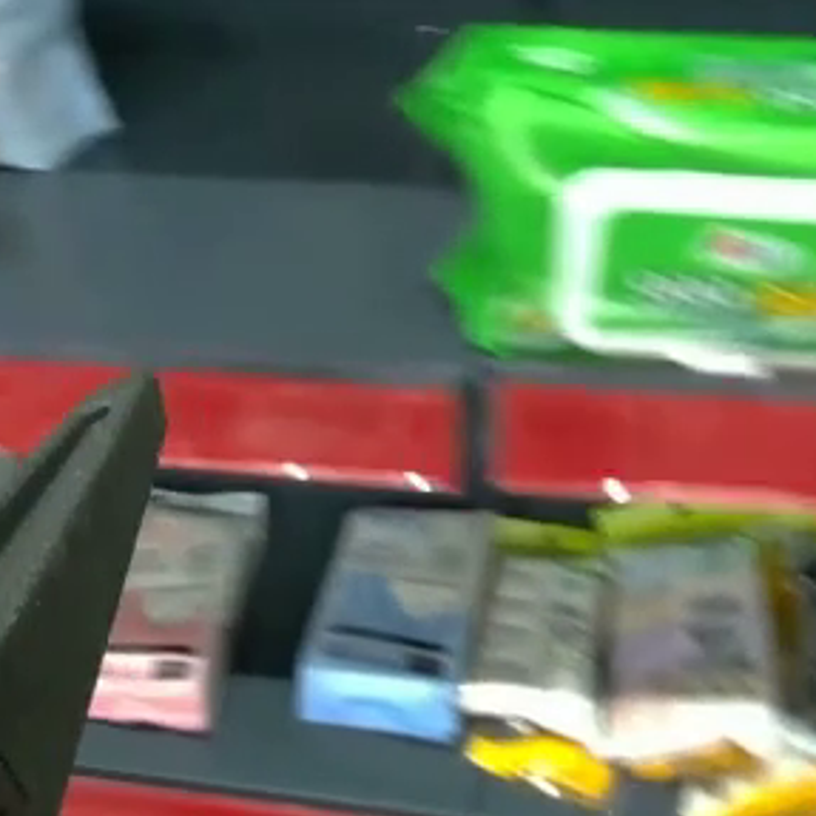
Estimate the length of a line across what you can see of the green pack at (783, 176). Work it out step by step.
Physical size ≈ 10.8 cm
Edge pixels: (780, 361), (787, 37)
Size in pixels = √((787 - 780)² + (361 - 37)²) = 324 px
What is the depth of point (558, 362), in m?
0.34
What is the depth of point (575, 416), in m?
0.34
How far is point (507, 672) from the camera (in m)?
0.68
